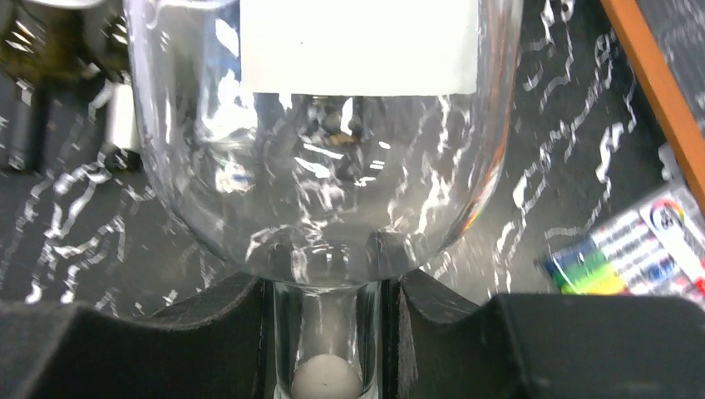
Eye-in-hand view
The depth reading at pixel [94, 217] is 341 millimeters.
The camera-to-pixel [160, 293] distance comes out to 325 millimeters.
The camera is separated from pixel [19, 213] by 348 millimeters.
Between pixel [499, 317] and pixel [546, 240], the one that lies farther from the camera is pixel [546, 240].
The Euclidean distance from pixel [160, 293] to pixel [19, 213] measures 169 millimeters.
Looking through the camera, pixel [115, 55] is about 295 millimeters away.
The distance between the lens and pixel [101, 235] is 338 millimeters.
